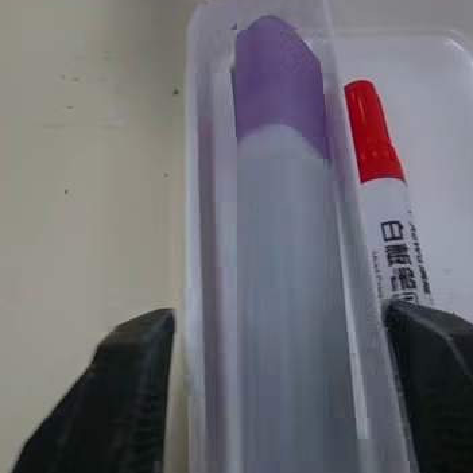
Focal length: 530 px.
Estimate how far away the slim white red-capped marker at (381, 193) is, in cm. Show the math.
Actual size ~ 1.2 cm
Endpoints: (359, 198), (408, 188)
Size in the image = sqrt((408 - 359)**2 + (198 - 188)**2) = 50 px
Depth = focal length * actual size / size in the image = 530 * 1.2 / 50 = 12.7 cm
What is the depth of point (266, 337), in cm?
10.3
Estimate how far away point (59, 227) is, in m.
0.14
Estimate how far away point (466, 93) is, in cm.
15.1
